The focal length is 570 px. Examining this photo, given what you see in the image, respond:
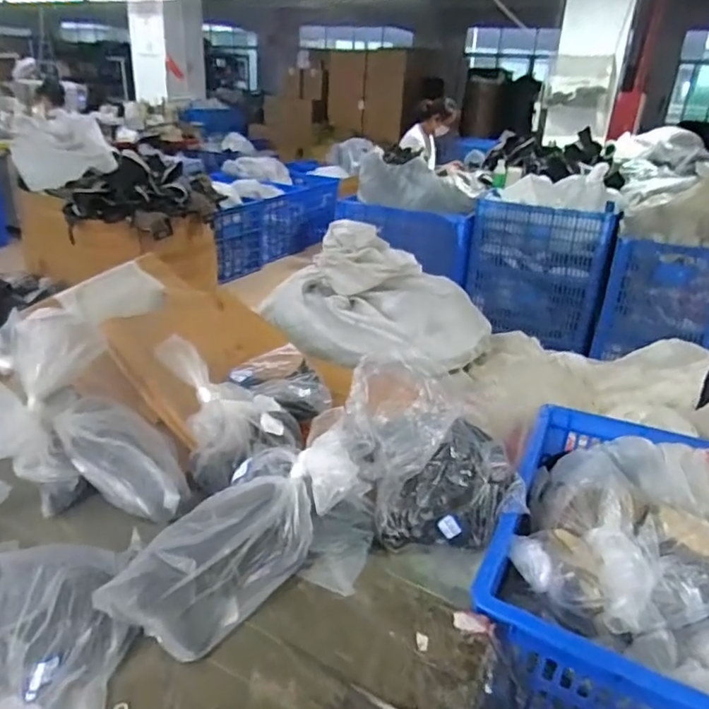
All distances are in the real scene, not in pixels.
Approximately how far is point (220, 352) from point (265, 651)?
558 millimetres

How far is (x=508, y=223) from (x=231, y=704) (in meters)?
2.23

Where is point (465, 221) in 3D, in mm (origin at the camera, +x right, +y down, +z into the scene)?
(469, -564, 2405)

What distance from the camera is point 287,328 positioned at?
4.019ft

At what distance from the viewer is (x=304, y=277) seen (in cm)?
139.3

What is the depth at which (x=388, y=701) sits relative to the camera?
0.52 m

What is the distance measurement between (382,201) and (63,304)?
1957 millimetres

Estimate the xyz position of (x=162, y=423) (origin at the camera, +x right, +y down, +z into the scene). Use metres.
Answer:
(-0.278, 0.100, 0.820)

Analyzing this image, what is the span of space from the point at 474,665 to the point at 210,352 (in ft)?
2.17

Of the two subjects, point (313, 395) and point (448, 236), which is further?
point (448, 236)

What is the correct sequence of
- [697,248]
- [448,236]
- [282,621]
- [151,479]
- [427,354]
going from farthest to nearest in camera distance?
[448,236] > [697,248] > [427,354] > [151,479] > [282,621]

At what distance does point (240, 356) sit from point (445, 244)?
5.506 feet

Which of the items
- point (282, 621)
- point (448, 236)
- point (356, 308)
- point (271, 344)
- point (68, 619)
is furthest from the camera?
point (448, 236)

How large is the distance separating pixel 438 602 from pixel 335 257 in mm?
751

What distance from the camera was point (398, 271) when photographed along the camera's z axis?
1.31 metres

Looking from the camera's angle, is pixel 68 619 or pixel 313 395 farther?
pixel 313 395

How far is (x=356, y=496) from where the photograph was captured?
688mm

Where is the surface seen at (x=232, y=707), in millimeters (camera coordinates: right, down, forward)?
(-111, 321, 516)

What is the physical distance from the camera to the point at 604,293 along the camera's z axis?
2.34 meters

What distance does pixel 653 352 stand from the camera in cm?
182.9

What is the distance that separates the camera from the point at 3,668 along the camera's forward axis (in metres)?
0.49

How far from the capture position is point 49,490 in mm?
705

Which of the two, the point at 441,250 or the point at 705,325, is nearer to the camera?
the point at 705,325
